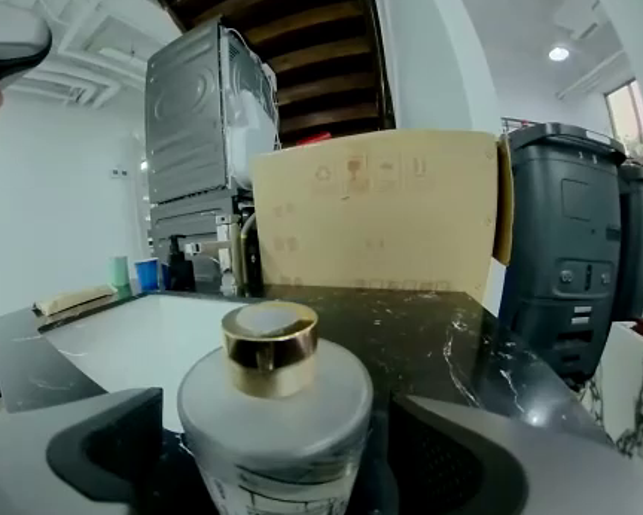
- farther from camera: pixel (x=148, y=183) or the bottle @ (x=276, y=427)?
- Pixel (x=148, y=183) is farther.
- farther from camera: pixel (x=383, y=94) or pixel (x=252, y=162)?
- Pixel (x=383, y=94) is farther.
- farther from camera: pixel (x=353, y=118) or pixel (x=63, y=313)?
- Pixel (x=353, y=118) is farther.
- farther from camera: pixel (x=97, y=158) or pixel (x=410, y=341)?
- Pixel (x=97, y=158) is farther.
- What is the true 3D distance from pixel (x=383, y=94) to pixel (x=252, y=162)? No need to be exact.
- Roughly 1.74 m in a straight line.
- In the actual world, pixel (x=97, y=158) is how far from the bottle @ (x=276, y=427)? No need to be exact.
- I'd say 2.78 m.
